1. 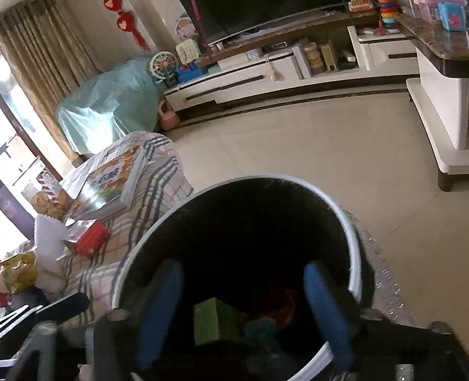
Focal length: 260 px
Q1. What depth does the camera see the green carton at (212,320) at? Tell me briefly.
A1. Somewhere near 0.206 metres.

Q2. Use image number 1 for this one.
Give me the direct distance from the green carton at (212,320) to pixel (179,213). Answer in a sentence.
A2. It's about 0.109 metres.

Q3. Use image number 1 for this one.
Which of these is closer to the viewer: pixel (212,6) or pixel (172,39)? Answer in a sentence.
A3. That would be pixel (212,6).

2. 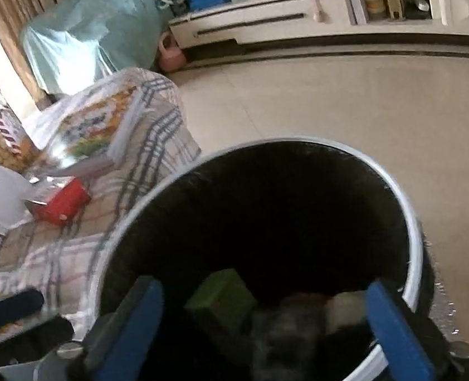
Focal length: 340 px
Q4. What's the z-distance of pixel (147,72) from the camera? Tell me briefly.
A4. Somewhere near 0.712 metres.

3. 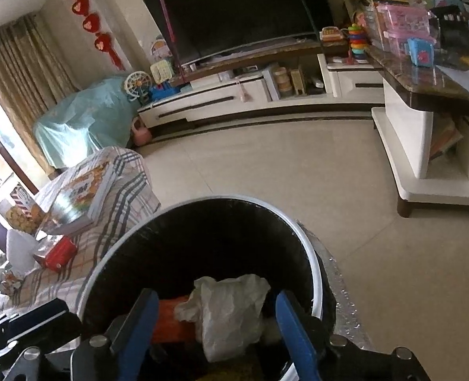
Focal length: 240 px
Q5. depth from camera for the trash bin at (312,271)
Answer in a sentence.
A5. That's 0.132 metres.

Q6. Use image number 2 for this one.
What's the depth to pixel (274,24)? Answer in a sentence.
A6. It's roughly 1.575 metres from the lens.

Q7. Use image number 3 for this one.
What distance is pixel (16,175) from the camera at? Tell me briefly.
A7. Maybe 1.782 metres.

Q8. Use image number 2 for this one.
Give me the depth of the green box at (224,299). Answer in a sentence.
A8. That's 0.277 metres.

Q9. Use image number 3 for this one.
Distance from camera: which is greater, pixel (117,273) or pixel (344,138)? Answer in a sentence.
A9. The farther one is pixel (344,138).

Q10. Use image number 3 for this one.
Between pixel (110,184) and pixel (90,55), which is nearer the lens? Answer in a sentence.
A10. I'd say pixel (110,184).

